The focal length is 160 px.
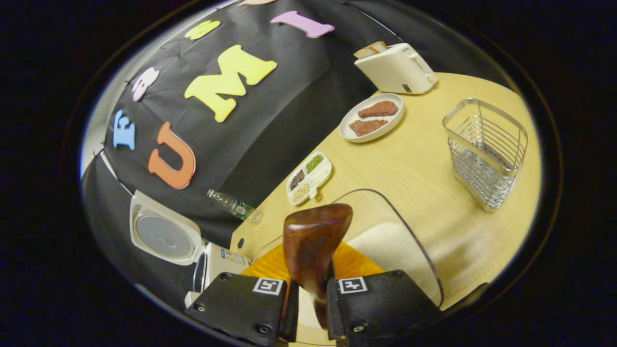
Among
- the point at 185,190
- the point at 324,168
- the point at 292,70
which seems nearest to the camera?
the point at 324,168

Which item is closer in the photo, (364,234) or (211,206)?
(364,234)

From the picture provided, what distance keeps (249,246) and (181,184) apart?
488 mm

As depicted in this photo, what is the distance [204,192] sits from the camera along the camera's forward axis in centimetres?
60.9

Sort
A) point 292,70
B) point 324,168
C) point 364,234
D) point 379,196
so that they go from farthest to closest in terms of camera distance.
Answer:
point 292,70 > point 324,168 > point 379,196 > point 364,234

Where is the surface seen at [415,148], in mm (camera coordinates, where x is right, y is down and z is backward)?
(193, -59, -234)

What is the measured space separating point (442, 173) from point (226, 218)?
2.764 ft

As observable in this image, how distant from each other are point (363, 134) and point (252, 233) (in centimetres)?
53.5

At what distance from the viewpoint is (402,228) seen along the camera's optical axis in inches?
6.61

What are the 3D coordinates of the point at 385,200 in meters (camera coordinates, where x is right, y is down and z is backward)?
(0.121, 0.044, -0.227)

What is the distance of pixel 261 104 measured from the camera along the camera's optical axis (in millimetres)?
532

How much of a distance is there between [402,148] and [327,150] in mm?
259

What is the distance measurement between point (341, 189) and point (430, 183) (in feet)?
0.622

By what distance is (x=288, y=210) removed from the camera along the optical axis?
1.442ft

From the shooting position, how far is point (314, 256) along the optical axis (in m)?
0.066

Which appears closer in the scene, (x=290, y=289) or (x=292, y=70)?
(x=290, y=289)

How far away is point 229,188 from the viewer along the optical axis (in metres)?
0.625

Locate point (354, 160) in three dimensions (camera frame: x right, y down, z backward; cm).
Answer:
(10.4, -4.2, -35.2)

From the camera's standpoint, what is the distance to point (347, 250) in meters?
0.110

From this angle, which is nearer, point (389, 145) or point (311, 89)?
point (389, 145)

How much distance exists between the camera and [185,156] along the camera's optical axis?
0.528 meters

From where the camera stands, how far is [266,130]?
574 mm

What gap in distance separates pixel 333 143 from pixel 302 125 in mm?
191
